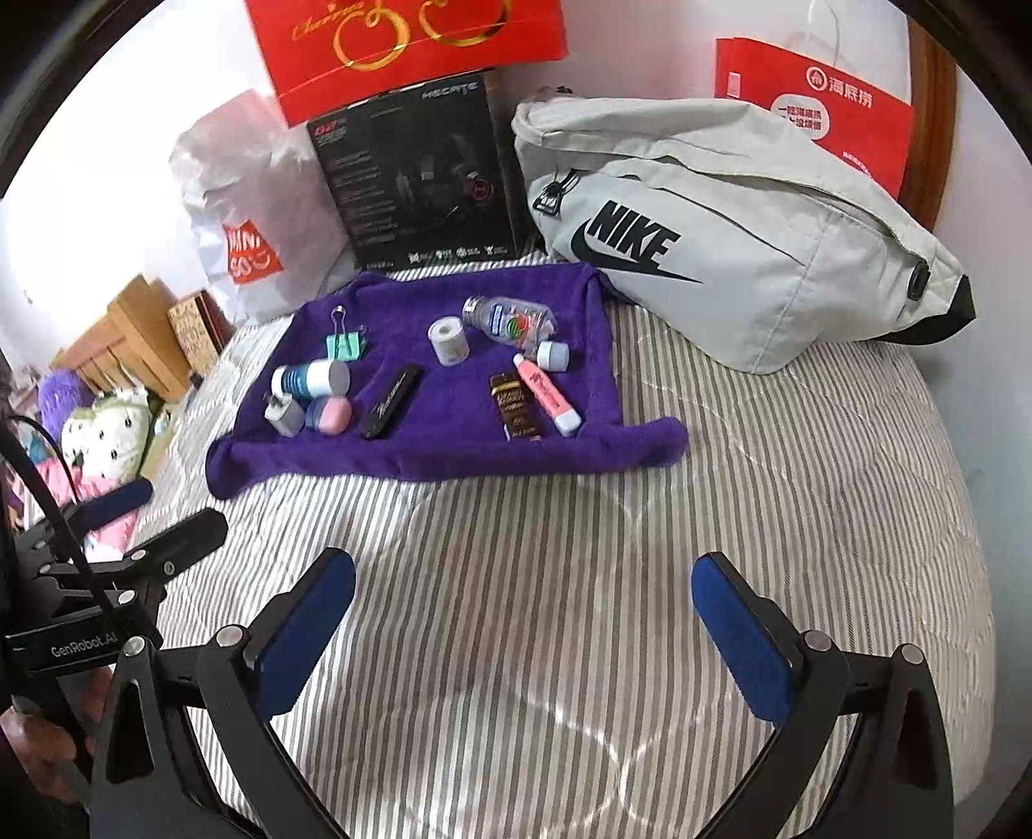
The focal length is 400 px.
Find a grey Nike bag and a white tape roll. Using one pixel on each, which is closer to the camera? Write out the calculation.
Grey Nike bag: at (711, 211), depth: about 23.2 cm
White tape roll: at (449, 342), depth: about 31.8 cm
Compare the depths: 23.2 < 31.8
Closer to the camera: grey Nike bag
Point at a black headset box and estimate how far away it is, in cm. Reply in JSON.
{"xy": [420, 167], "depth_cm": 34.2}
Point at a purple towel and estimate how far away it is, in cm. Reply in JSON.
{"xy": [449, 446], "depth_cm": 24.7}
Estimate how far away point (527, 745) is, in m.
0.170
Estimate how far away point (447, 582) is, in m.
0.234
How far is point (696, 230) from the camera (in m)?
0.244
